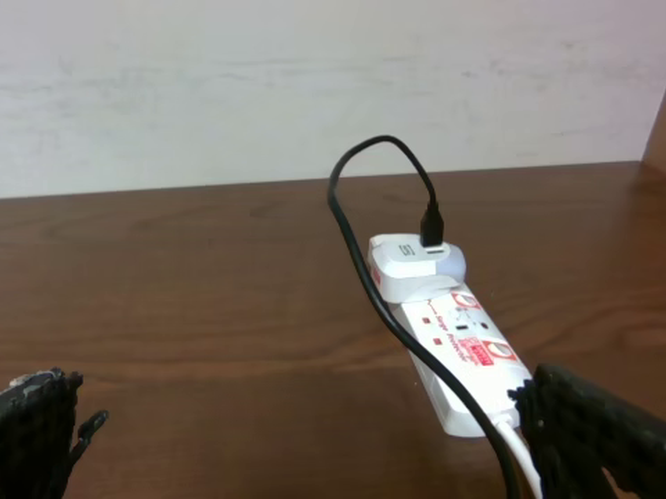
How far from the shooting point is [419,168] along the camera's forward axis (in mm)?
608

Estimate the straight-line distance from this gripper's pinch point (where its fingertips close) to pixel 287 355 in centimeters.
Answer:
24.6

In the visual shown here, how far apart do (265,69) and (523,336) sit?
40.5cm

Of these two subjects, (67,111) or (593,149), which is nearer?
(67,111)

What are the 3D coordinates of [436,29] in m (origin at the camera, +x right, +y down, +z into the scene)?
(0.123, -0.265, 0.552)

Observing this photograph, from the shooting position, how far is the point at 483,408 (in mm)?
273

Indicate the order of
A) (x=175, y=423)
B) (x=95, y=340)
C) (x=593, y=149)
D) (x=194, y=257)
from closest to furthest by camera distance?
(x=175, y=423), (x=95, y=340), (x=194, y=257), (x=593, y=149)

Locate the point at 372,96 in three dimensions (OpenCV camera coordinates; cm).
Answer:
(4.9, -19.5, 57.8)

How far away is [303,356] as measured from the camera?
33.5 cm

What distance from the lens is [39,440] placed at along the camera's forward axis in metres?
0.079

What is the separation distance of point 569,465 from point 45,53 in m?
0.607

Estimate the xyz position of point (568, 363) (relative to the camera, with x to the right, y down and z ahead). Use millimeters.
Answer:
(168, 82, 339)

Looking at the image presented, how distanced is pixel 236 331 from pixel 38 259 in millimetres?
248

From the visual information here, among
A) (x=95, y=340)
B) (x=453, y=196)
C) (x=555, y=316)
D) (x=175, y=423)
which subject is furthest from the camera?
(x=453, y=196)

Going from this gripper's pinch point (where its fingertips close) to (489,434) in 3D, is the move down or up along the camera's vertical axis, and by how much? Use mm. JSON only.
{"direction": "down", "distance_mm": 72}

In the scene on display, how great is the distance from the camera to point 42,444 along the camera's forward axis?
0.260ft

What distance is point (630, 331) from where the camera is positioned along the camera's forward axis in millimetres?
371

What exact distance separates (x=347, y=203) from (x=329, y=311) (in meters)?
0.210

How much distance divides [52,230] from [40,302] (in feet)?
0.472

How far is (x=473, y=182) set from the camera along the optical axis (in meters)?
0.620

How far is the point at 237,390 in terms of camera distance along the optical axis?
0.306 metres

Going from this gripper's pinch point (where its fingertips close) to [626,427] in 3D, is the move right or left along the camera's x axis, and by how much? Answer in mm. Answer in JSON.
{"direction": "right", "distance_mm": 53}

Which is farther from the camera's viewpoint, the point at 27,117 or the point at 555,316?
the point at 27,117

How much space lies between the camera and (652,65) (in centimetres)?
62.8

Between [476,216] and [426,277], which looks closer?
[426,277]

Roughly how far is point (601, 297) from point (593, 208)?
0.189 meters

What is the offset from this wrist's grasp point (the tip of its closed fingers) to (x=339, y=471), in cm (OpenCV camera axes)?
(1.3, 9.3, 16.4)
